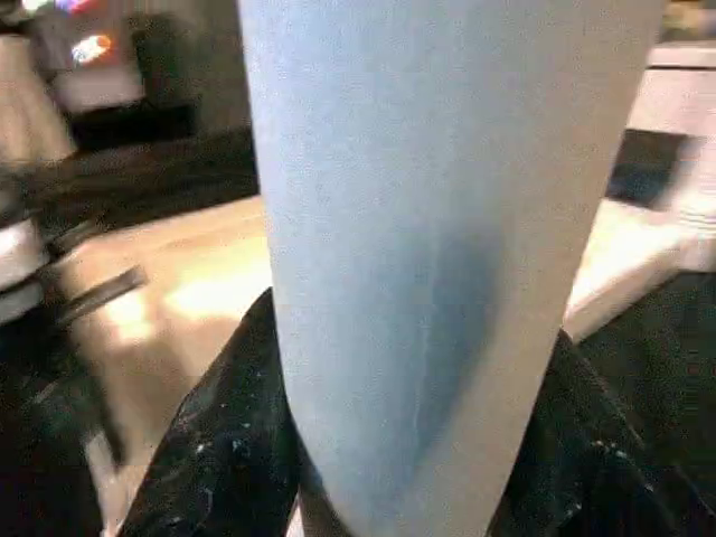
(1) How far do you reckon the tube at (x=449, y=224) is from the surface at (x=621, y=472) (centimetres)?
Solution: approximately 4 centimetres
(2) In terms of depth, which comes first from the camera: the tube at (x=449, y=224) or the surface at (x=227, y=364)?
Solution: the tube at (x=449, y=224)
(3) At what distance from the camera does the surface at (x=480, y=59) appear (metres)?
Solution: approximately 0.04 metres
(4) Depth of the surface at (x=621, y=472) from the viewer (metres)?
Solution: approximately 0.06 metres
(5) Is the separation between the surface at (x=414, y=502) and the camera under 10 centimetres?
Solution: yes
